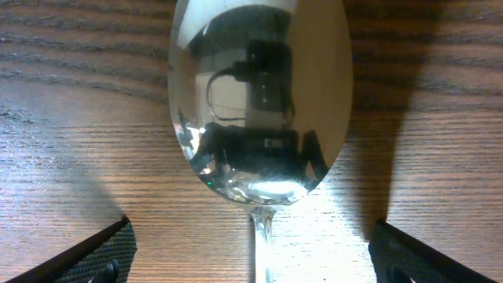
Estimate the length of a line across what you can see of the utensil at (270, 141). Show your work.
Physical size: about 4.0 cm
Edge pixels: (179, 141), (343, 141)
Size in the image = 343 - 179 = 164 px
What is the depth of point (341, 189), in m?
0.085
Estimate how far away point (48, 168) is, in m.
0.082
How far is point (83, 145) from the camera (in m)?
0.077
